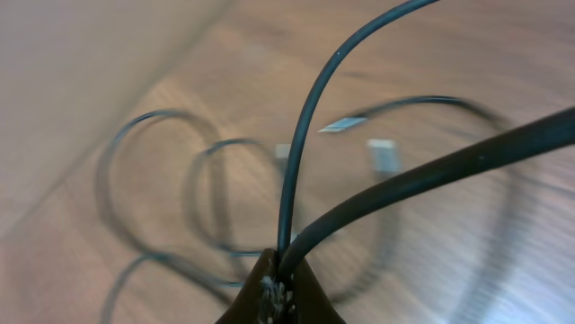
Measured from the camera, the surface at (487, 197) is 20.9 cm away.
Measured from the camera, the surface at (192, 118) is 32.6 cm away.
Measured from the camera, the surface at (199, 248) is 26.5 cm away.
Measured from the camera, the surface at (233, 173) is 28.3 cm away.
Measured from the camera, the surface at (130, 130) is 35.0 cm away.
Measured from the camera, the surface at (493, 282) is 19.0 cm away.
